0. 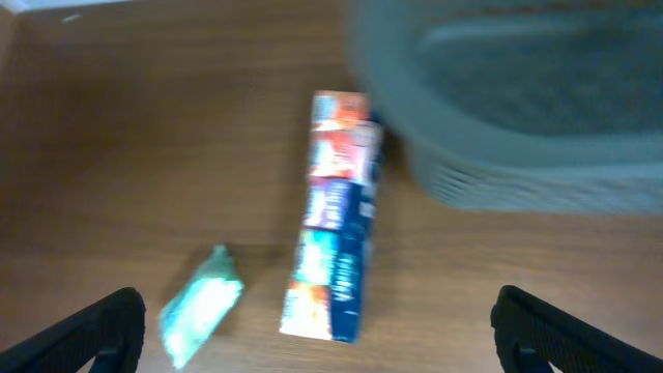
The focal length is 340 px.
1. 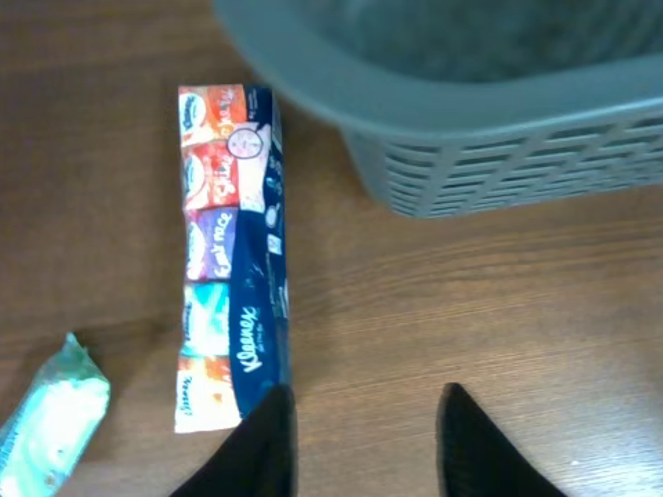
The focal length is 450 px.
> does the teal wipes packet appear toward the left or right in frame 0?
left
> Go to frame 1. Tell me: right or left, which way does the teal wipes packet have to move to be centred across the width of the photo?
right
